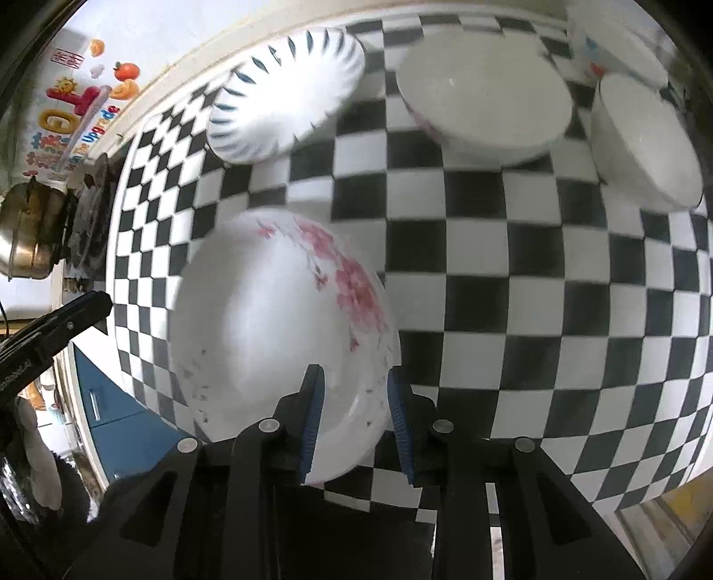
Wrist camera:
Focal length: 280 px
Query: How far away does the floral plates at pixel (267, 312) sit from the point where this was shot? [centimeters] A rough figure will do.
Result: 22 centimeters.
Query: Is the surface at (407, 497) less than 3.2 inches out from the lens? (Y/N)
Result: N.
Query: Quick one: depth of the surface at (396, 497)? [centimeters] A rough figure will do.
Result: 19 centimeters.
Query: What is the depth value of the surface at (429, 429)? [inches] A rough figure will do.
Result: 3 inches.
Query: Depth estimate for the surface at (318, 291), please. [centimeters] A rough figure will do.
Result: 21 centimeters.
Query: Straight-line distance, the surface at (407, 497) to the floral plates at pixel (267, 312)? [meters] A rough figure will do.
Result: 0.20 meters.
